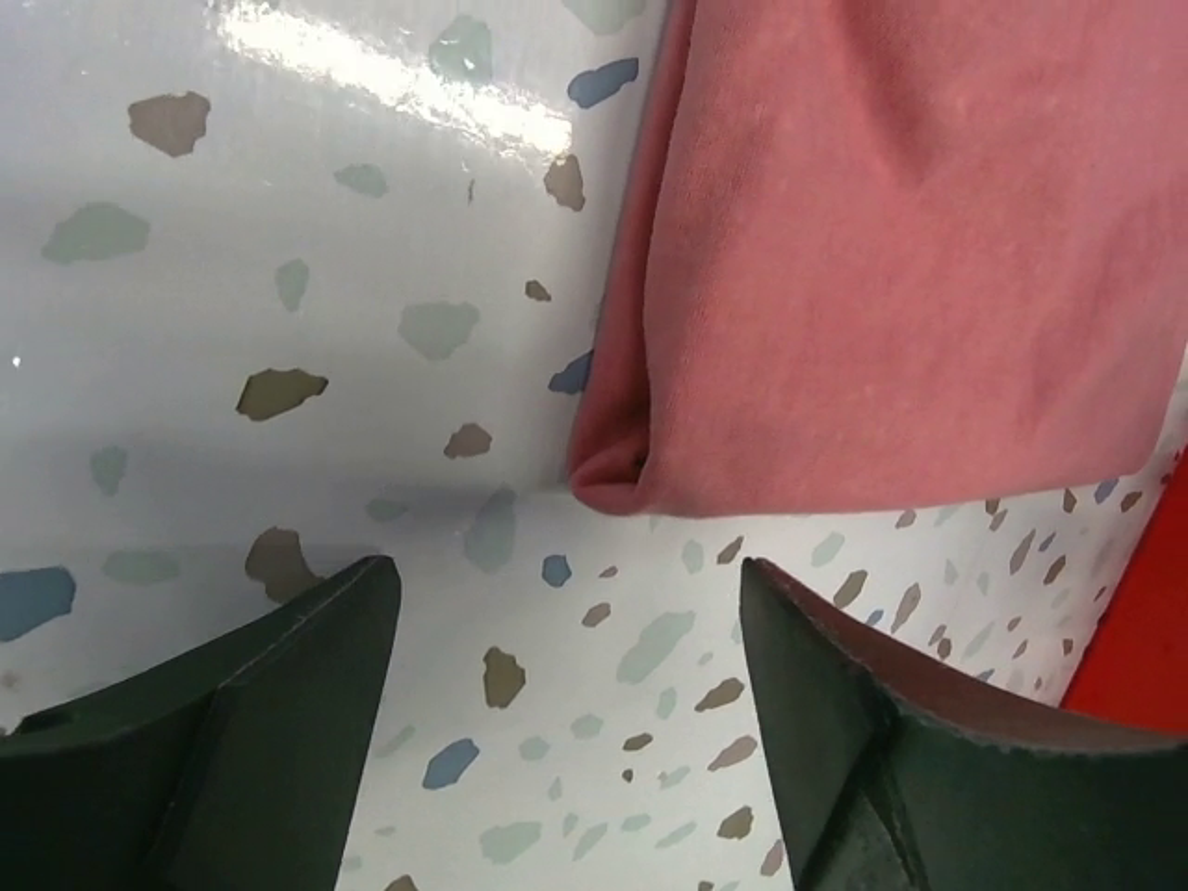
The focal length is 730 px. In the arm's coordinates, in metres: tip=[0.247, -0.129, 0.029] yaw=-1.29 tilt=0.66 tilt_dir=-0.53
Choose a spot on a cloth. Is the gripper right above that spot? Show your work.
Cloth: pixel (897, 288)
Spot straight below the gripper: (523, 526)
Offset right in the picture ~ 0.090 m
Offset up in the picture ~ 0.050 m
Picture right, in the arm's axes = (cos(yaw), sin(yaw)) = (cos(-1.29), sin(-1.29)) = (0.277, -0.961)
Picture up, in the arm's axes = (-sin(yaw), cos(yaw)) = (0.961, 0.277)
Move = offset right * picture right + offset up * picture up = 0.090 * (0.277, -0.961) + 0.050 * (0.961, 0.277) = (0.073, -0.073) m
Goal = tip + move = (0.247, -0.129) + (0.073, -0.073) = (0.320, -0.202) m
Length of the move = sqrt(0.073**2 + (-0.073)**2) = 0.103 m
Lined up (within 0.02 m)? 0.103 >= 0.02, so no
